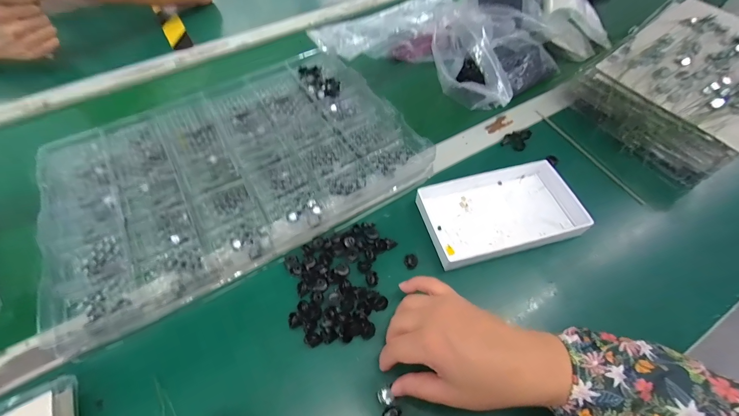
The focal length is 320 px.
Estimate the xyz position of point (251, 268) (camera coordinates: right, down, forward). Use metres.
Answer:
(-0.132, 0.068, 0.354)

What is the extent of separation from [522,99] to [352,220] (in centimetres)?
36.4

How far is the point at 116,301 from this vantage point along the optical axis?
322 millimetres

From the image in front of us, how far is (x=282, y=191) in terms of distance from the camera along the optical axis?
398 mm

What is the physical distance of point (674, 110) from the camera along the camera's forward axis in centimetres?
40.4

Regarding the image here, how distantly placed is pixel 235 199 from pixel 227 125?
153mm

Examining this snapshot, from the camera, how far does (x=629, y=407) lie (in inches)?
8.54

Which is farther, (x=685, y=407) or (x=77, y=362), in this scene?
(x=77, y=362)

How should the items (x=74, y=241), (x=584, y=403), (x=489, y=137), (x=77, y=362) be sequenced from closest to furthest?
1. (x=584, y=403)
2. (x=77, y=362)
3. (x=74, y=241)
4. (x=489, y=137)

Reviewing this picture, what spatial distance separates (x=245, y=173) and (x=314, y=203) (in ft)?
0.338

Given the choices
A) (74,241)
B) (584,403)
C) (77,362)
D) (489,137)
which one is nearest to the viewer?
(584,403)

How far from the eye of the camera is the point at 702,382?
0.236 m

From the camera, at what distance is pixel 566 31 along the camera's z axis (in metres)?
0.555

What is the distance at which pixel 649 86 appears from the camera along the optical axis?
418 millimetres

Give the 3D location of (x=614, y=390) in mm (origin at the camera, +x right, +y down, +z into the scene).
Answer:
(168, 126, 218)

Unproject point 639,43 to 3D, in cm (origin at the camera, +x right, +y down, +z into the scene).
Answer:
(37.1, -22.6, 43.5)

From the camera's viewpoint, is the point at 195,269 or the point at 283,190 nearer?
the point at 195,269

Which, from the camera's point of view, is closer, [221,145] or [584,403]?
[584,403]

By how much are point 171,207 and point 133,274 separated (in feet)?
0.305

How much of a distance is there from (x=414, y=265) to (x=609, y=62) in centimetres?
40.4

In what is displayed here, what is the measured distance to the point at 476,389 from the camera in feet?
0.735

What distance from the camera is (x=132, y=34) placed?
78.6 centimetres

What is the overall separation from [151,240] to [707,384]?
0.524 m
